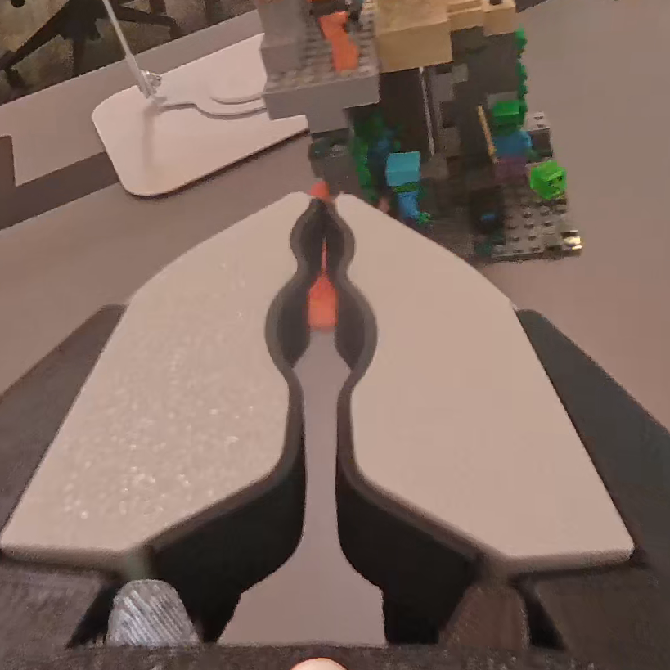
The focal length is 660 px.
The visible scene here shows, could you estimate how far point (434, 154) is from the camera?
1.177ft

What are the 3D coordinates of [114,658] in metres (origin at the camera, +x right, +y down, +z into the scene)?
(-0.017, 0.024, 0.055)

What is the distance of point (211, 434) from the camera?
0.08 m

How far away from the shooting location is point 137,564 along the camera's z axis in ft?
0.21

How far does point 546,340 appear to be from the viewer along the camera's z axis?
0.09 meters

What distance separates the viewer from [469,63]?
317 mm

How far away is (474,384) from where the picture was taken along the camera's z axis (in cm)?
8.5

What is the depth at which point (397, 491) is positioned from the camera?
0.237 feet

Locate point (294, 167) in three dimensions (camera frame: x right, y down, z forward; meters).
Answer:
(-0.024, -0.108, 0.398)

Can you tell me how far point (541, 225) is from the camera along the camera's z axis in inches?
12.43

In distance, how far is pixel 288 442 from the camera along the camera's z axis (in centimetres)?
7.7

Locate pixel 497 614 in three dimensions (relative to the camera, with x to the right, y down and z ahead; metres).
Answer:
(0.014, 0.024, 0.062)
